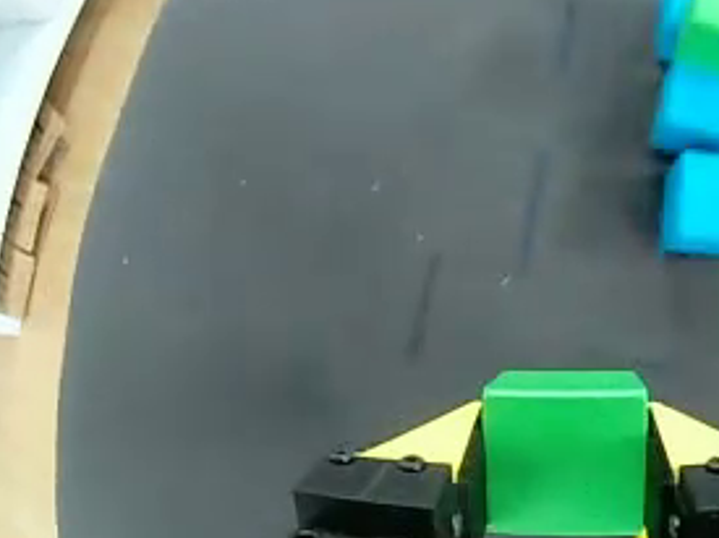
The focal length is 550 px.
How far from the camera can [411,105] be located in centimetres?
21.5

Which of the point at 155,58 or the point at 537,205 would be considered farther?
the point at 155,58

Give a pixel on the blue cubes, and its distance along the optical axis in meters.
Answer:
(699,105), 0.151 meters

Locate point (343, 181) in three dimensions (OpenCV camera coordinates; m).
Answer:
(-0.007, -0.034, 0.220)

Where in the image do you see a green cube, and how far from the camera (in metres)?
[568, 471], 0.092 metres

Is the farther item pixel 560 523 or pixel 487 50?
pixel 487 50

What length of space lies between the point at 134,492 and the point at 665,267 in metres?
0.260

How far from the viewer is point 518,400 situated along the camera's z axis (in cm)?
9.5

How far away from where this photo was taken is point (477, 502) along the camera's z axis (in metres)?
0.091

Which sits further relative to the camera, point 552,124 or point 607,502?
point 552,124

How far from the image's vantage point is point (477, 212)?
0.201m

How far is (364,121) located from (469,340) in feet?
0.317

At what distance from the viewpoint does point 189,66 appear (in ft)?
0.836

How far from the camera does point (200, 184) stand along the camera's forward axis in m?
0.243

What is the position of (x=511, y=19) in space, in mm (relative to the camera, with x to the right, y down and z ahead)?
(58, -104, 206)

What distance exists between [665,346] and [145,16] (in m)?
1.404

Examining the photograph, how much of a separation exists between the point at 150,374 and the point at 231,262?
0.068 meters

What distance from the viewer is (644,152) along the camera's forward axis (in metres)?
0.183

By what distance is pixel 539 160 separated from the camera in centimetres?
19.6
